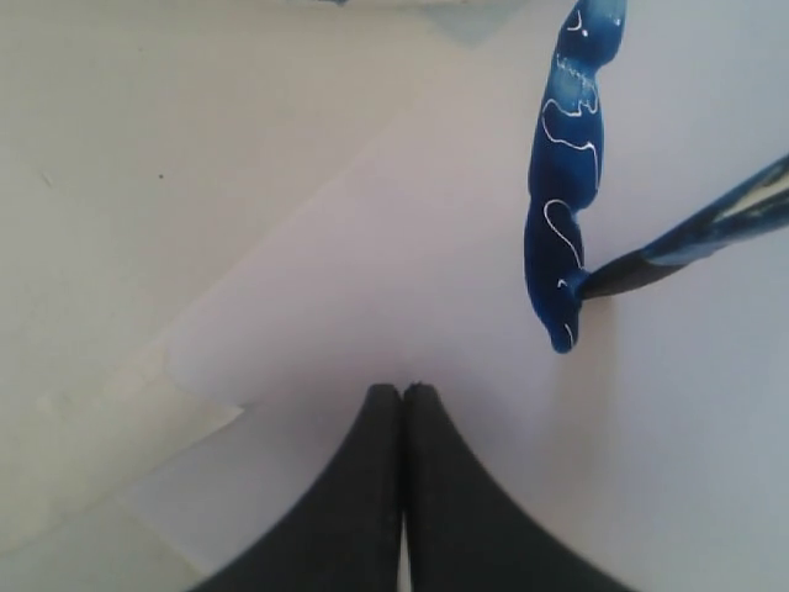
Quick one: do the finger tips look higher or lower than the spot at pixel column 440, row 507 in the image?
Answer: higher
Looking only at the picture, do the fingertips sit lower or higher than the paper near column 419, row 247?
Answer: lower
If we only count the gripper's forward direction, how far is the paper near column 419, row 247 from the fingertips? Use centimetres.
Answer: 4.1 cm
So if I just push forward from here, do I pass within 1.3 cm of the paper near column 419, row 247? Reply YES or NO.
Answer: NO
